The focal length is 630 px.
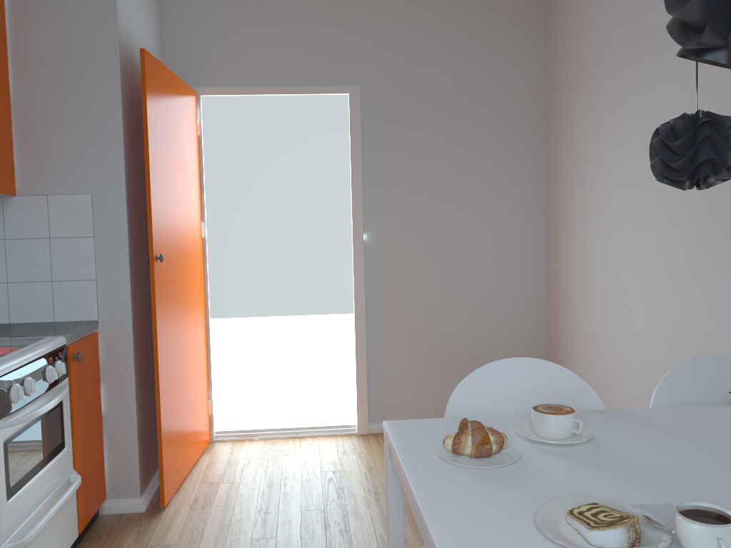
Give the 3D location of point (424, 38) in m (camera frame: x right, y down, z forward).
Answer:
(0.46, -1.33, 3.70)

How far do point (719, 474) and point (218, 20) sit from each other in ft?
11.0

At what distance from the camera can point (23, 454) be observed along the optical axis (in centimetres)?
201

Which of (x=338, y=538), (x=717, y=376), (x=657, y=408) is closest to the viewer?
(x=657, y=408)

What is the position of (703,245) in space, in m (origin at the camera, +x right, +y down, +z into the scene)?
(1.32, -0.08, 2.34)

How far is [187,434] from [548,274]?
227 centimetres

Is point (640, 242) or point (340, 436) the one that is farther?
point (340, 436)

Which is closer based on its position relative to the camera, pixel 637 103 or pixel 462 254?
pixel 637 103

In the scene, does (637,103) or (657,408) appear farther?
(637,103)

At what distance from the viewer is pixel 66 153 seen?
2.71 metres

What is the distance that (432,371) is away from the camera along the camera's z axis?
12.5 feet

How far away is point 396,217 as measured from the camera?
375 cm

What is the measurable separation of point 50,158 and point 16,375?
113 cm

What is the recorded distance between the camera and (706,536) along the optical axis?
825mm

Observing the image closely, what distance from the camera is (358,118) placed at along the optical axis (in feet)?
12.0

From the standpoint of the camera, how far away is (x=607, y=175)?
10.0 feet

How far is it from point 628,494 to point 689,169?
64 centimetres

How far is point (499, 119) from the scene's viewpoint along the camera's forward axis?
12.3ft

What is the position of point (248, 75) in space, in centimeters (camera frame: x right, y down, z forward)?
(-57, -110, 364)

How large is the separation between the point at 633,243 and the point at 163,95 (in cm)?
225

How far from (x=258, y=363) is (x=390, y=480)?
974 cm

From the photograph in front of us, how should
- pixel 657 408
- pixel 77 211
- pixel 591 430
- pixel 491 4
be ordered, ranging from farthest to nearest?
pixel 491 4, pixel 77 211, pixel 657 408, pixel 591 430

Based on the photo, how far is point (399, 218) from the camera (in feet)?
12.3
